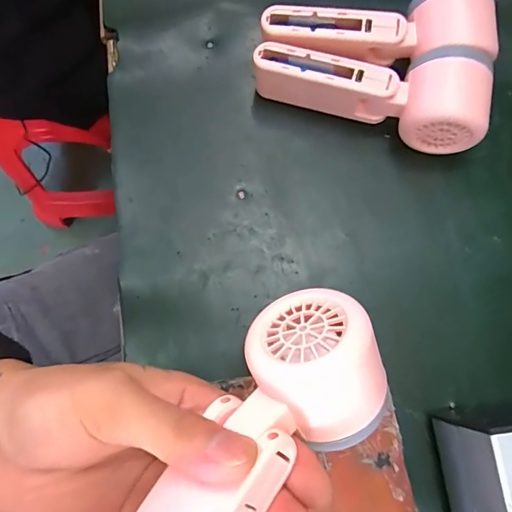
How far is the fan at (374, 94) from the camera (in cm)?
31.9
